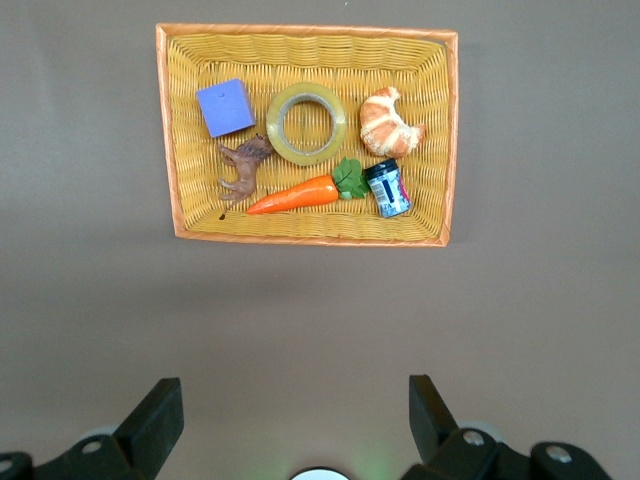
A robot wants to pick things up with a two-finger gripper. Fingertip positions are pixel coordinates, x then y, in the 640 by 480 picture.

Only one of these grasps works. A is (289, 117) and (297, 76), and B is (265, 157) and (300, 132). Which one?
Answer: B

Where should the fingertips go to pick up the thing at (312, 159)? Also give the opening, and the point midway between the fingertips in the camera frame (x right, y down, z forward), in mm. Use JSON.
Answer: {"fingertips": [[265, 145], [293, 132]], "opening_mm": 45, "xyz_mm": [-64, -151, 570]}

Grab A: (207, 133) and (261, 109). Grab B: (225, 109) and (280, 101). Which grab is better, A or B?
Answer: A

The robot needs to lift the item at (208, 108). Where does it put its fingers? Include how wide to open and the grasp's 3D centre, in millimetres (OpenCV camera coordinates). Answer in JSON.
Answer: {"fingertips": [[203, 120], [258, 101]], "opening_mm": 84, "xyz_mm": [-129, -184, 544]}

